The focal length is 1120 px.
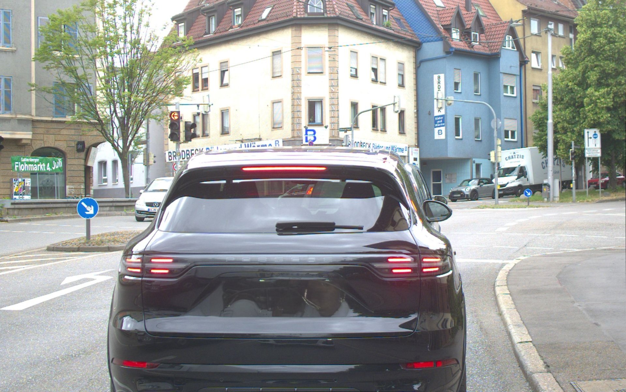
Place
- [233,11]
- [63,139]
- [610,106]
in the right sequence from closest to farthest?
[63,139]
[610,106]
[233,11]

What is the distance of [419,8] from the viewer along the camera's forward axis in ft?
260

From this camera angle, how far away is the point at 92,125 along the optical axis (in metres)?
57.6

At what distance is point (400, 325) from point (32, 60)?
170ft

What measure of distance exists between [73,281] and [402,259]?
1017 centimetres

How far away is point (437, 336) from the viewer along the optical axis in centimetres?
555

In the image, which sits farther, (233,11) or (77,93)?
(233,11)

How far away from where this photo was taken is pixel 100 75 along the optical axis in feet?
190

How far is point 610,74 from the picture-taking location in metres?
63.6

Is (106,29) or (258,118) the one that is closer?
(106,29)

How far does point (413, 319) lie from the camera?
5532mm

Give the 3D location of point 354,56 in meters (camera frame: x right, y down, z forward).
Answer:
(2.74, -8.45, 70.22)

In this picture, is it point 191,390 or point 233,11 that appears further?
point 233,11

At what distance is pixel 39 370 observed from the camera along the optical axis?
334 inches

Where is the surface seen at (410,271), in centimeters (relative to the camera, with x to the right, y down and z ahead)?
(51, 40, 567)

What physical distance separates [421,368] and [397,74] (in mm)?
70384

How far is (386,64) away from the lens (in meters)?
73.9

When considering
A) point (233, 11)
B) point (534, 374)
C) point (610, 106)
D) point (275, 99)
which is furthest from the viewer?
point (233, 11)

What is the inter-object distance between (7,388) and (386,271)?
11.1 ft

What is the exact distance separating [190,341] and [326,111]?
64062mm

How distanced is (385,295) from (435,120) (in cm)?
7358

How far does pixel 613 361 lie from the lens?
8270mm

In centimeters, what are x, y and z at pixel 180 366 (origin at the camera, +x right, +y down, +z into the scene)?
(-66, 88, 567)
